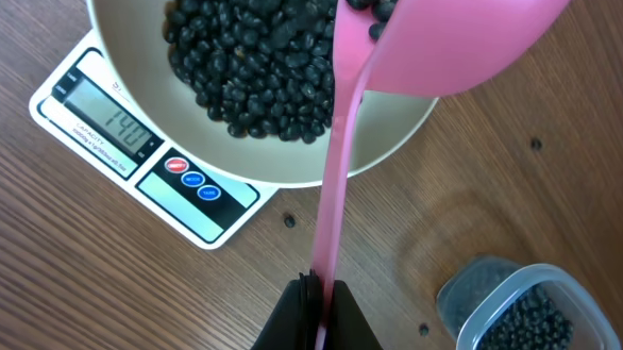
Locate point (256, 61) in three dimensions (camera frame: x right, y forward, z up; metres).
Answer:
(-0.031, 0.194, 0.064)

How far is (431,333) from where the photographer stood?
0.34 m

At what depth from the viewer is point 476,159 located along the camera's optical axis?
1.005 ft

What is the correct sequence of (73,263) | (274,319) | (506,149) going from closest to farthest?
1. (274,319)
2. (73,263)
3. (506,149)

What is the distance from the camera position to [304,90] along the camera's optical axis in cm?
20.3

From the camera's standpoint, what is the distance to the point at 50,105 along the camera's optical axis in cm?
21.2

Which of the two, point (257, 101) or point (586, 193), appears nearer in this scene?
point (257, 101)

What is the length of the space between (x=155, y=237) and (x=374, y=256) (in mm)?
182

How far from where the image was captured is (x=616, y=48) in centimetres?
31.0

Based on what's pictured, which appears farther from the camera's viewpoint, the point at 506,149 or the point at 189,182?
the point at 506,149

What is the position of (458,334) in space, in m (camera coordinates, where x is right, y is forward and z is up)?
(0.122, 0.283, -0.132)

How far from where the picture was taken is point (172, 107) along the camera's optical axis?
0.580ft

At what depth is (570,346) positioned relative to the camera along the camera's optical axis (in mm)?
328

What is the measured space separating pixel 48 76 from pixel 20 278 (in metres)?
0.14

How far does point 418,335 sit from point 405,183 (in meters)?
0.16

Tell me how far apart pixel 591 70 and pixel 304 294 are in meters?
0.37

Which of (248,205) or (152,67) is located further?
(248,205)

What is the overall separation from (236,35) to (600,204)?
393 mm

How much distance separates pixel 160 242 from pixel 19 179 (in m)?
0.10

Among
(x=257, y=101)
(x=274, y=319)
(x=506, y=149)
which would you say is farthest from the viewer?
(x=506, y=149)

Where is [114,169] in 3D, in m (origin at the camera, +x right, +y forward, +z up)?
(-0.131, 0.230, 0.004)

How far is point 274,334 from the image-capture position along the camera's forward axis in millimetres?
63

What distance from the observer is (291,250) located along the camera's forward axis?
11.38 inches
